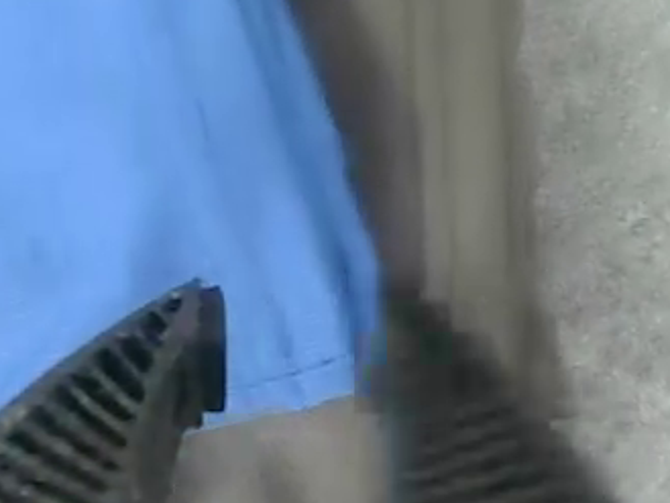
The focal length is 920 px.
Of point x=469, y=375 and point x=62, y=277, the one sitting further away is point x=62, y=277.
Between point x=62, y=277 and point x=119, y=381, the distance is five centimetres.
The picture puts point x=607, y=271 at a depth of twenty-four centimetres.
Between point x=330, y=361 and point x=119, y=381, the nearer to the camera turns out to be point x=119, y=381.
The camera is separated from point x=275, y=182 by sixteen centimetres.
